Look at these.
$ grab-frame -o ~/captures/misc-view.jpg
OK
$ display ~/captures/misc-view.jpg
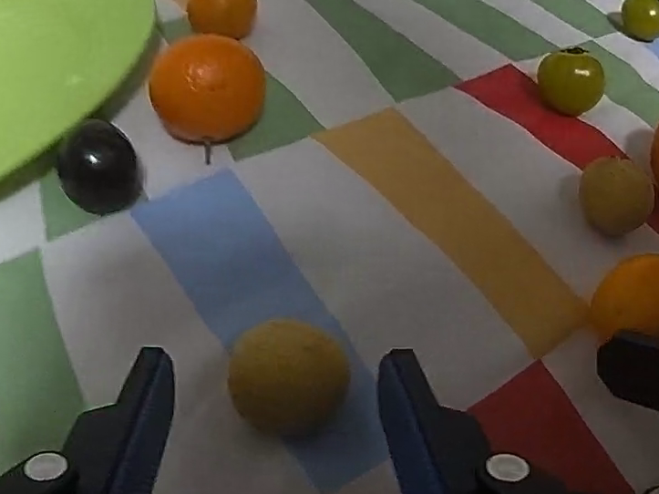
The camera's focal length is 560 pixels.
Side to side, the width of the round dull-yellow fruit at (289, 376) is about 3 cm.
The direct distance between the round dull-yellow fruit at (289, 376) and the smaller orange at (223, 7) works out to 17 cm.
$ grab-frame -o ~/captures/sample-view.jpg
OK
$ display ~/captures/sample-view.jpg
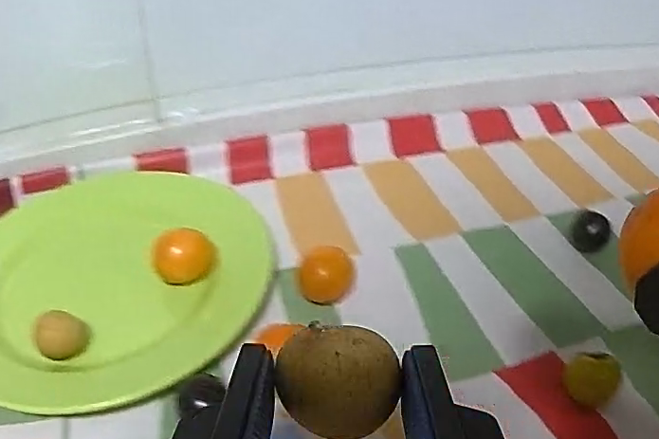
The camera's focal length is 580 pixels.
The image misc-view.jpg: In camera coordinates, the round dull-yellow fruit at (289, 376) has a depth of 12 cm.
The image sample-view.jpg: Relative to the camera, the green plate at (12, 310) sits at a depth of 31 cm.
